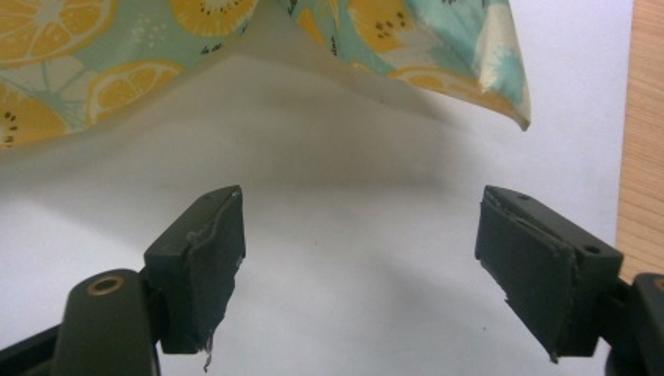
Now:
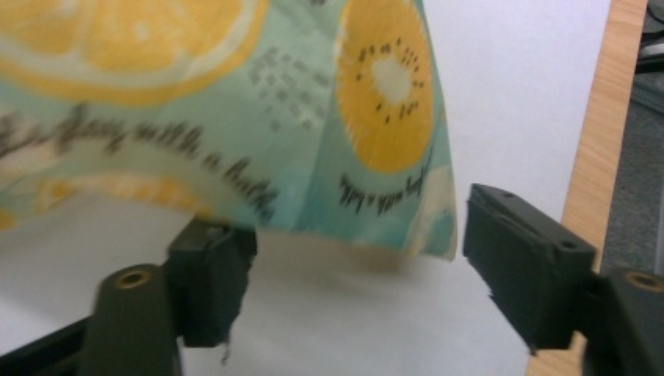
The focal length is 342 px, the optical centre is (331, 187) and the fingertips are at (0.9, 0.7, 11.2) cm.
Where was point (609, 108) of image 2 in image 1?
[653, 44]
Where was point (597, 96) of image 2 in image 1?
[639, 34]
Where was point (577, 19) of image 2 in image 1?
out of view
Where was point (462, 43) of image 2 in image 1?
out of view
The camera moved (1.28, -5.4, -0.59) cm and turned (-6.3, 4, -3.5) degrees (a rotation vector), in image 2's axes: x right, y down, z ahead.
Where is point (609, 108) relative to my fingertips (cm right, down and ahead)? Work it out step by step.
Match in image 1: (653, 44)
Lens distortion: small
Corrected for the turn = (653, 44) rotated by (6.3, -4, 3.5) degrees = (634, 28)
Disparity in y = 28 − 108 = -80 px
Pixels from centre = 28 − 187 = -159 px
Depth = (focal length × move down − pixels from centre × move ahead) ÷ disparity = (342 × (-5.4) − (-159) × (-0.59)) ÷ (-80) = (-1846.8 − 93.81) ÷ (-80) = -1940.61 ÷ (-80) = 24.3 cm
Right of the camera ≈ 20.1 cm
Down from the camera ≈ -5.6 cm
Offset = (right, down, depth) − fingertips = (20.1, -5.6, 24.3) − (0.9, 0.7, 11.2) = (19.2, -6.3, 13.1) cm
Between the fingers? no
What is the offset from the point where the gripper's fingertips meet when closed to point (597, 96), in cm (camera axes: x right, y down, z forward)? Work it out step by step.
Match in image 1: (639, 34)
Lens distortion: small
Corrected for the turn = (639, 34) rotated by (6.3, -4, 3.5) degrees = (622, 16)
Disparity in y = 16 − 96 = -80 px
Pixels from centre = 16 − 187 = -171 px
Depth = (focal length × move down − pixels from centre × move ahead) ÷ disparity = (342 × (-5.4) − (-171) × (-0.59)) ÷ (-80) = (-1846.8 − 100.89) ÷ (-80) = -1947.69 ÷ (-80) = 24.3 cm
Right of the camera ≈ 19.1 cm
Down from the camera ≈ -6.6 cm
Offset = (right, down, depth) − fingertips = (19.1, -6.6, 24.3) − (0.9, 0.7, 11.2) = (18.2, -7.3, 13.1) cm
Between the fingers? no
